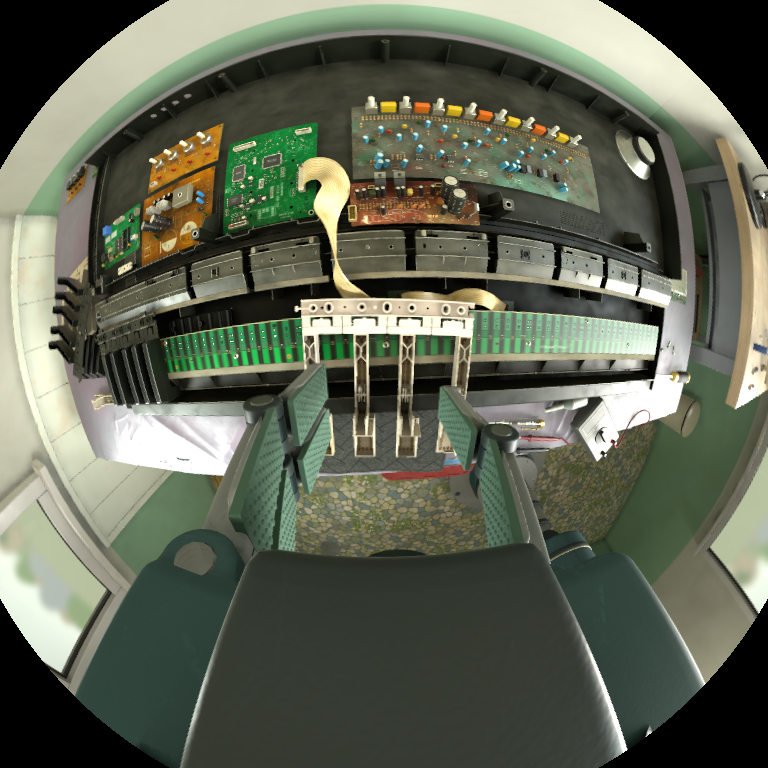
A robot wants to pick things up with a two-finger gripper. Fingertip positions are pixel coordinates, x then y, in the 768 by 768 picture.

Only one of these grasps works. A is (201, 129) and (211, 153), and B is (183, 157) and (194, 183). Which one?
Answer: A

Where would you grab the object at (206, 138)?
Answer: [[197, 151], [217, 129]]

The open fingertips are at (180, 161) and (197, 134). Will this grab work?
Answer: Yes

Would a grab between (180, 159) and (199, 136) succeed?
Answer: Yes

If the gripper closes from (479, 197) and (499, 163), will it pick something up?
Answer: No

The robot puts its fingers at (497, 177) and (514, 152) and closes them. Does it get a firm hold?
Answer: Yes

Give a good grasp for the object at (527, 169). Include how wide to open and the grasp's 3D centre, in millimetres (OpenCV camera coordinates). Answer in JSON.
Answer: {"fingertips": [[511, 154], [517, 179]], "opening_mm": 35, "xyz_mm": [144, -240, 198]}

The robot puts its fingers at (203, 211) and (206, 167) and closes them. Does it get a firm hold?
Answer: No

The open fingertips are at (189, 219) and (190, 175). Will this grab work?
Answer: Yes

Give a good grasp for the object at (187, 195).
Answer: [[184, 223], [186, 175]]

